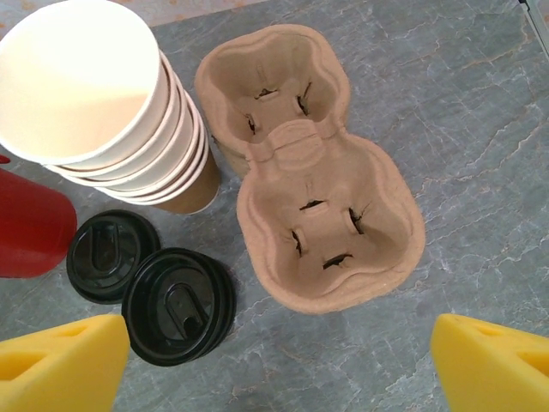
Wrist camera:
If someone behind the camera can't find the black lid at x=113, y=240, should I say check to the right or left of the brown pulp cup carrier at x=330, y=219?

Left

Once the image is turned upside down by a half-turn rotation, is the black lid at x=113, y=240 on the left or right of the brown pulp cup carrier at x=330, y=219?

Right

